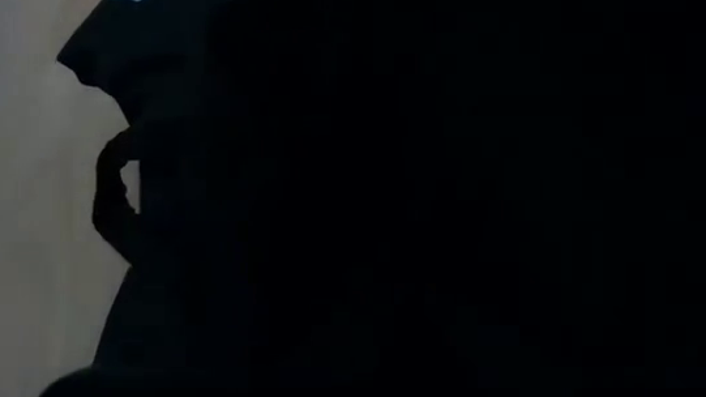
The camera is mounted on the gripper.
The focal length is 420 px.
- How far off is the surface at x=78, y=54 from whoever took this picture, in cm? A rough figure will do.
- Roughly 15 cm from the viewpoint.
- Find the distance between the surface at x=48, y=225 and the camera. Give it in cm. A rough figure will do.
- Around 13 cm.
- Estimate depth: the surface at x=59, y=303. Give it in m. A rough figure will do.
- 0.12 m.
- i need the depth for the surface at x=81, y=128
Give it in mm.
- The surface at x=81, y=128 sits about 143 mm away.
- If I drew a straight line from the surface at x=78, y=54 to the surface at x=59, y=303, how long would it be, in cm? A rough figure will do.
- Straight line: 9 cm.
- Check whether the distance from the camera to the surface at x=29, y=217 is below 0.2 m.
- Yes.
